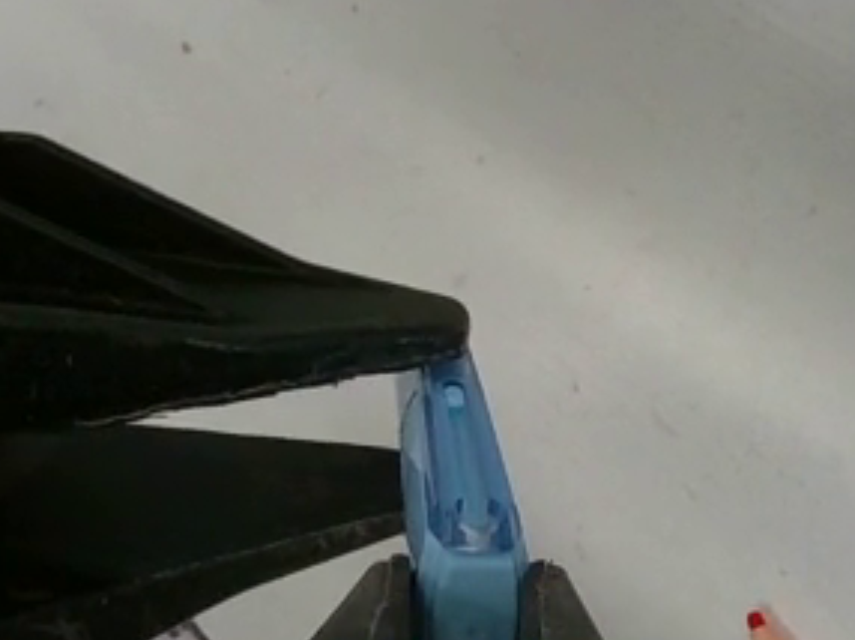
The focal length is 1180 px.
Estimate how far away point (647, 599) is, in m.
0.389
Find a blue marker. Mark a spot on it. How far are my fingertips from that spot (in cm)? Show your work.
Where the fingertips would meet: at (471, 593), depth ~ 14.9 cm
Blue marker: at (464, 518), depth ~ 14.2 cm
Ahead = object depth - fingertip depth = 14.2 - 14.9 = -0.7 cm
Right of the fingertips ~ 0.0 cm
Down from the fingertips ~ -1.0 cm
Distance = sqrt(ahead**2 + right**2 + down**2) = sqrt((-0.7)**2 + 0.0**2 + (-1.0)**2) = 1.2 cm
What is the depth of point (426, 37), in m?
0.445
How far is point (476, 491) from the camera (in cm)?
14.8
